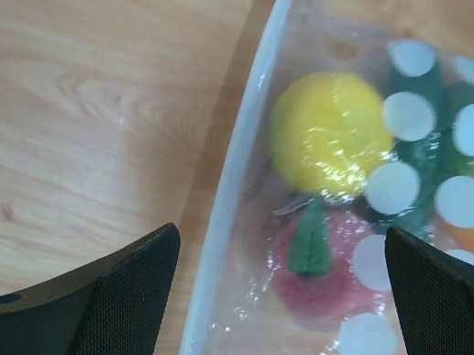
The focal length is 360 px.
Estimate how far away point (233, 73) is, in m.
0.221
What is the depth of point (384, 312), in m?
0.181
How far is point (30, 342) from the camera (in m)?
0.062
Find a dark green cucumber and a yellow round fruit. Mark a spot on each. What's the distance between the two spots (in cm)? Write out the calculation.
Dark green cucumber: at (435, 137), depth ≈ 19.5 cm
Yellow round fruit: at (327, 142), depth ≈ 18.8 cm
Gap in the image plane ≈ 6.0 cm
Depth gap = 19.5 − 18.8 = 0.7 cm
Straight-line distance = √(gap in the image plane² + depth gap²) = √(6.0² + 0.7²) = 6.0 cm
